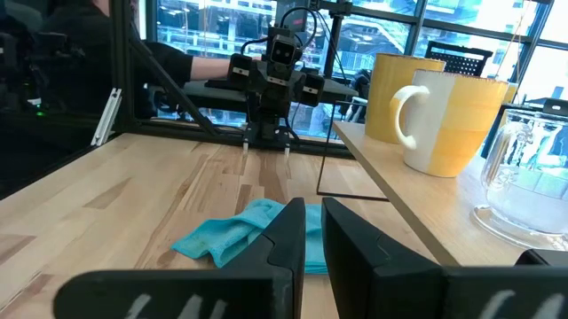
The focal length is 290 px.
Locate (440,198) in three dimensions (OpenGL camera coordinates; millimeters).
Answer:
(133, -33, -253)

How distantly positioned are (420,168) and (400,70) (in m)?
0.144

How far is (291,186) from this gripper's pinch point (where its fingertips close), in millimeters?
469

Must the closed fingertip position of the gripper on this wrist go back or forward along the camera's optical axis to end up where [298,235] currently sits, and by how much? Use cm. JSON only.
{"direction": "back", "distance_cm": 3.5}

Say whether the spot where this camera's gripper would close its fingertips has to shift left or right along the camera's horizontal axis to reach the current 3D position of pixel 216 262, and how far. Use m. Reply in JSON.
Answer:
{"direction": "left", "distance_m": 0.094}

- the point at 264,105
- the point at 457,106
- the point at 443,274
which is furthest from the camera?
the point at 264,105

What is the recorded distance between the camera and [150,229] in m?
0.386

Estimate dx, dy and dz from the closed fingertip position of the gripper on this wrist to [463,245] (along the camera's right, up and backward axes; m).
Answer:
(0.102, -0.036, -0.076)

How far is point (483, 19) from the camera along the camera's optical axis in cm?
369.5

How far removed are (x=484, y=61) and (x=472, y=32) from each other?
203.6 cm

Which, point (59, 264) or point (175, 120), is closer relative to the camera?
point (59, 264)

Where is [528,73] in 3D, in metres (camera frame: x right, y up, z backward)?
(3.283, 1.193, -3.915)

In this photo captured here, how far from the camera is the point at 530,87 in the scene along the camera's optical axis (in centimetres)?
396.6

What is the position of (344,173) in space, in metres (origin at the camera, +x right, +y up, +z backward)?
(0.132, -0.029, -0.683)

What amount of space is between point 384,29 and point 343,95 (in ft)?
10.390

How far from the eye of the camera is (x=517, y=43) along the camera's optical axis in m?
3.762

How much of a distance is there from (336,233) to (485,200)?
23.6 centimetres

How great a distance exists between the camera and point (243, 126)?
85.4 centimetres

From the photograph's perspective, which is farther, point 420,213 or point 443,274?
point 420,213

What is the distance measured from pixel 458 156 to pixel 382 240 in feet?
0.865

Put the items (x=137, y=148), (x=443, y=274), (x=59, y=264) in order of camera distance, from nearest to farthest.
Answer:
(x=443, y=274)
(x=59, y=264)
(x=137, y=148)

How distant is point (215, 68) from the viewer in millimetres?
945

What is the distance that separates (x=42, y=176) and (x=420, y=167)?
0.572m

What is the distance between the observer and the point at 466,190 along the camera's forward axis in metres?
0.276

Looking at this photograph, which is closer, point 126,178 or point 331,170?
point 126,178

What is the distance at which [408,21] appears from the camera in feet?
12.157

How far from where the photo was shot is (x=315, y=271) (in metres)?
0.343
